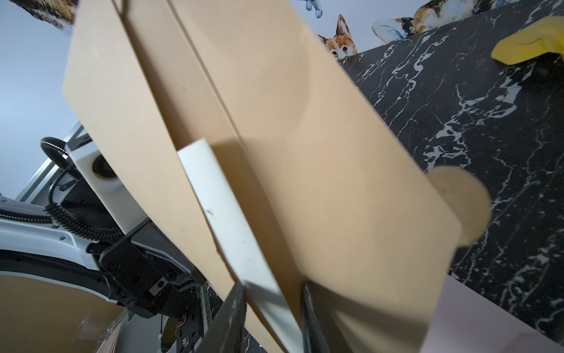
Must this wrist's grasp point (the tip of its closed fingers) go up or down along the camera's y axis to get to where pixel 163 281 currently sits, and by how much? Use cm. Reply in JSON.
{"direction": "down", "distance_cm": 4.1}

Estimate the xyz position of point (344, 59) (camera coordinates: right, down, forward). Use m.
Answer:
(0.216, -0.340, 0.601)

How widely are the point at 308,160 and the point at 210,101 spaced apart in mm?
35

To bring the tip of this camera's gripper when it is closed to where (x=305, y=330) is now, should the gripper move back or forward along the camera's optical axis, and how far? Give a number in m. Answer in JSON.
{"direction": "back", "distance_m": 0.026}

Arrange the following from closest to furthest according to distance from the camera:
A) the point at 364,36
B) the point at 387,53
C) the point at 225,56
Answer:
the point at 225,56, the point at 387,53, the point at 364,36

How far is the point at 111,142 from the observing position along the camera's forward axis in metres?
0.101

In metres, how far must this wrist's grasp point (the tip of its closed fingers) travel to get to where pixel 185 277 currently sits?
0.103

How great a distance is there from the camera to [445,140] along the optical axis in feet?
0.841

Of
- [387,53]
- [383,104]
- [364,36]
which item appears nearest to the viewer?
[383,104]

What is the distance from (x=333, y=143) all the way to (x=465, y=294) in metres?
0.216

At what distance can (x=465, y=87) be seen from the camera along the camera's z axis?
27.7 centimetres

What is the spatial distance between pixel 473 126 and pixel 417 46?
0.246 metres

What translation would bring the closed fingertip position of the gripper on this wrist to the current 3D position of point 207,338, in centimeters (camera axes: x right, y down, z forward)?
(-2.2, -0.2, -3.1)

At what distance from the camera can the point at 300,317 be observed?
0.276ft

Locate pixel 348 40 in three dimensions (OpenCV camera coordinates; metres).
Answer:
(0.222, -0.381, 0.583)

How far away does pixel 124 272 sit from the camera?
0.539 feet

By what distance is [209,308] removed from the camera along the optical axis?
408 mm

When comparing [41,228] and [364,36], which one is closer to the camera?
[41,228]

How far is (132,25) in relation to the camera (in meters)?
0.063

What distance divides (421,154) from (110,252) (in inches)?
14.15

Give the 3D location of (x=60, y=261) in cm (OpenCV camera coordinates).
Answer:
(-33.0, 12.0, 30.5)

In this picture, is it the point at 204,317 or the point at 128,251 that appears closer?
the point at 128,251

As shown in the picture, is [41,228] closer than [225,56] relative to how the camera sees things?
No

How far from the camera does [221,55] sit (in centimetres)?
5.6

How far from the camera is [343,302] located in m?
0.078

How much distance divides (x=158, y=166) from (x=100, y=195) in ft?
0.361

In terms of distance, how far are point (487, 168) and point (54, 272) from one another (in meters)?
0.601
